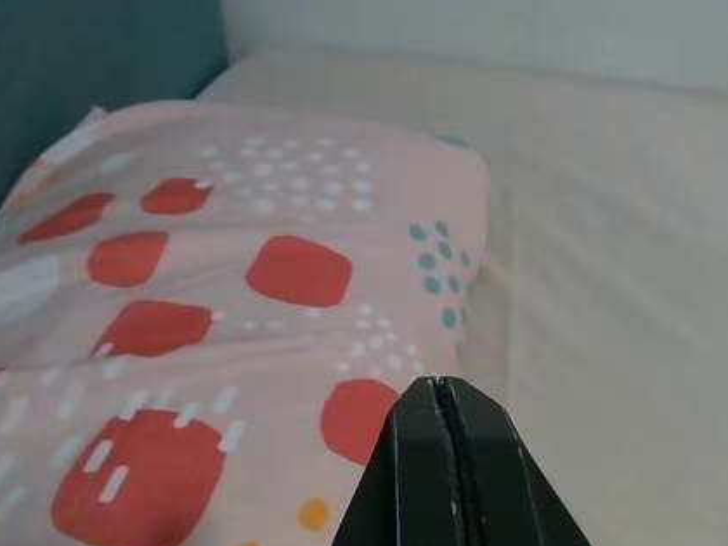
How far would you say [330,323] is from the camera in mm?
382

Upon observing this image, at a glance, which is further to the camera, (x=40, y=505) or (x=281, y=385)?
(x=281, y=385)

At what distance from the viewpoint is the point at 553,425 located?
461mm

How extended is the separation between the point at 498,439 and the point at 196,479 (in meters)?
0.24

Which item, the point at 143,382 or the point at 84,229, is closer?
the point at 143,382

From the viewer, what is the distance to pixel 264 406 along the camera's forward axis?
1.087 feet

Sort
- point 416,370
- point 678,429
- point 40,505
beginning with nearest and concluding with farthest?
point 40,505 → point 416,370 → point 678,429

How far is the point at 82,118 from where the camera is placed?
603 millimetres

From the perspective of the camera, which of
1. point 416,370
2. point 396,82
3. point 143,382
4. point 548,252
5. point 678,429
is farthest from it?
point 396,82

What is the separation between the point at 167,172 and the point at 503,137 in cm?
40.6

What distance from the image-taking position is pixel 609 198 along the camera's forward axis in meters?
0.67

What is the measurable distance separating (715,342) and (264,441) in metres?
0.38

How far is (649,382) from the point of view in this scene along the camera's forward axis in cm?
49.4

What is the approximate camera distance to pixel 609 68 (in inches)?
33.60

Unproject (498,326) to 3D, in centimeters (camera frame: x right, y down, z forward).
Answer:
(10.1, 4.1, 52.8)

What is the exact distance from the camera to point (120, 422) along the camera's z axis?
313mm

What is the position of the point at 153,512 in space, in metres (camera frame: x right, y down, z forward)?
(-0.086, 0.098, 0.284)

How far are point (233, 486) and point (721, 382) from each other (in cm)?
36.9

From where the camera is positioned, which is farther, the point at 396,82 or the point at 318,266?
the point at 396,82

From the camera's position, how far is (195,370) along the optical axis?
339 mm

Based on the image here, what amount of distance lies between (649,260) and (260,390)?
1.314 ft

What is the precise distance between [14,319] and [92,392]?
0.08 meters

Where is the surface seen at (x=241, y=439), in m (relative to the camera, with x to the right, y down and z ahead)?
(-0.055, 0.075, 0.315)
